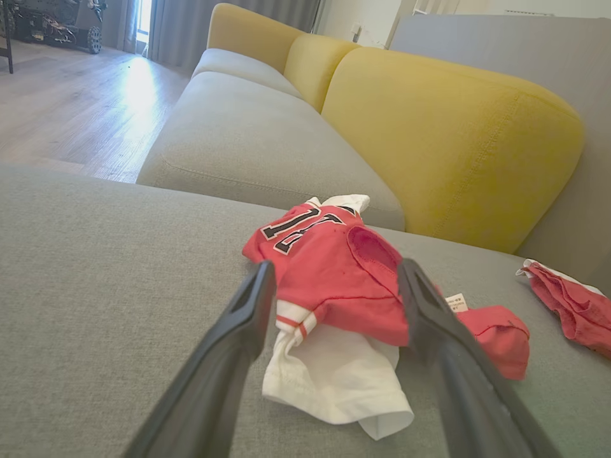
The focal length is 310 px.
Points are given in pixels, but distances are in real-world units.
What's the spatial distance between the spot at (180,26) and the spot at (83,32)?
0.85 metres
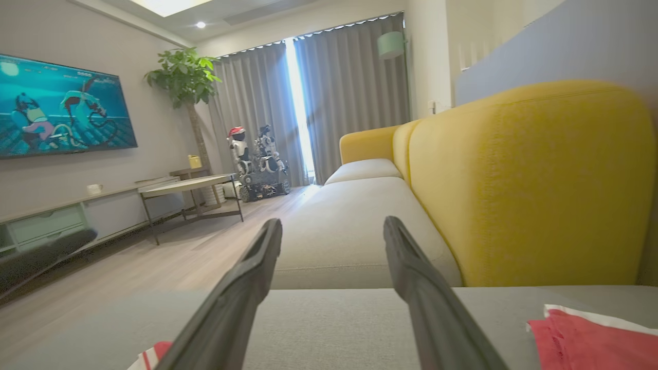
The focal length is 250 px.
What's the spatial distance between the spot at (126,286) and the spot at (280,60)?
3.36 metres
